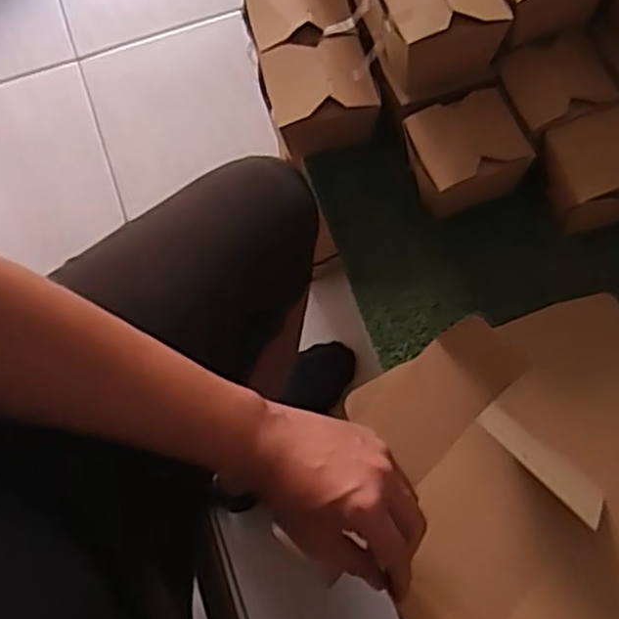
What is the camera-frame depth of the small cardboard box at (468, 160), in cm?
67.0
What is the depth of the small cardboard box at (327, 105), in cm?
67.6
